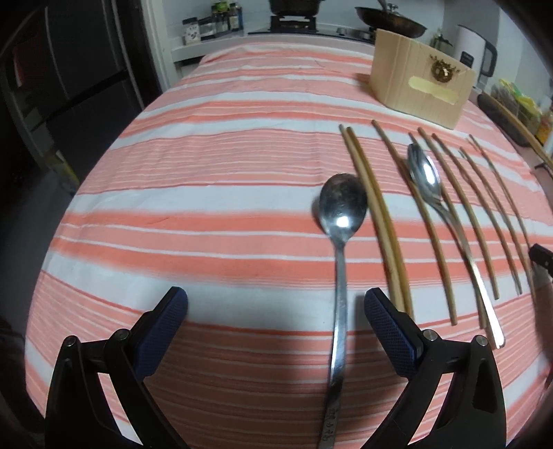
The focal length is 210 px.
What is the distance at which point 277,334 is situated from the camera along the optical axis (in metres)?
0.105

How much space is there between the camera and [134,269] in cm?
12.6

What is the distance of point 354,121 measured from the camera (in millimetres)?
219

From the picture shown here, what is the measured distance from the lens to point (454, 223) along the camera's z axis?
138 millimetres

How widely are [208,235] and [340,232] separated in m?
0.087

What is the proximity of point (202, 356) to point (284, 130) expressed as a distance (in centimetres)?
21.0

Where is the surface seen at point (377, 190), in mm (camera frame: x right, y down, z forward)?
(84, -31, 159)

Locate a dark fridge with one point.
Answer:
[52, 86]

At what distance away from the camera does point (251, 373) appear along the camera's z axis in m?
0.093

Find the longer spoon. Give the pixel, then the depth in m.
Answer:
(424,176), 0.151 m

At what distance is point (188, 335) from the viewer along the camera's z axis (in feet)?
0.342

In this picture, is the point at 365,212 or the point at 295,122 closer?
the point at 365,212

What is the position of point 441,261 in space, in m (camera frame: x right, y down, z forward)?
(0.124, 0.024, 0.122)

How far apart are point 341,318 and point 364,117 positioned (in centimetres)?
23.8

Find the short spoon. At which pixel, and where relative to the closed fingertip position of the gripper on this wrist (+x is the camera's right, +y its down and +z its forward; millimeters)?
[342,220], offset (42, -39, -3)

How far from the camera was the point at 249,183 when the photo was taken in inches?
6.51

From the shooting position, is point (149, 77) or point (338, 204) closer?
point (338, 204)

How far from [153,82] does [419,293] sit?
84.3 cm

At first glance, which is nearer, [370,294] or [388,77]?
[370,294]

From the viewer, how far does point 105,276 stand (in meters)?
0.122
